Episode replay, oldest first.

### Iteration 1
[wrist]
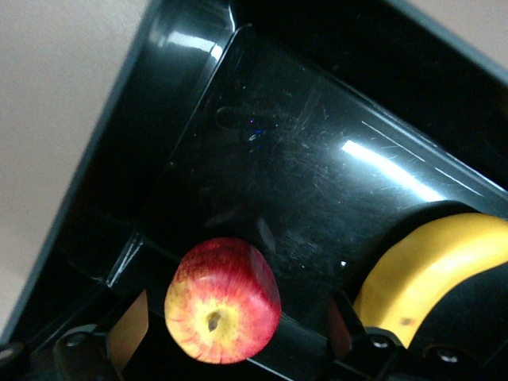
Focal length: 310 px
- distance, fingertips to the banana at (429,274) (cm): 12.1

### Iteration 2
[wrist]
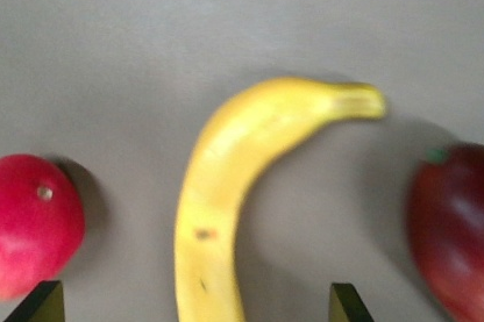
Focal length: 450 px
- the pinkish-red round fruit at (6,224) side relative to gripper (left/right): left
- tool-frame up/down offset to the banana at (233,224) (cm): 1.1 up
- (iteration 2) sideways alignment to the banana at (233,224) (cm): 1.5 to the right
